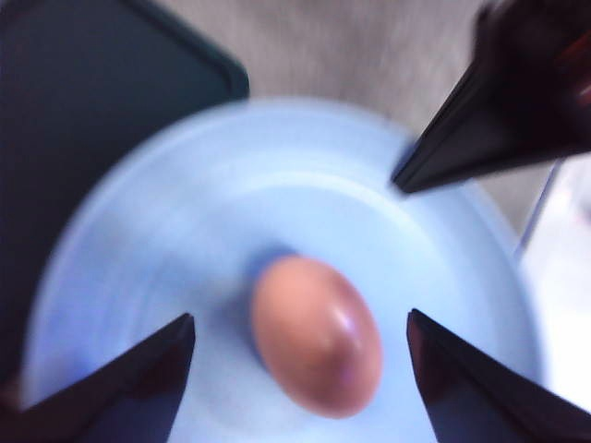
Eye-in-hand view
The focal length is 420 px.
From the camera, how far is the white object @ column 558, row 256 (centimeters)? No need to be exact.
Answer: About 31 centimeters.
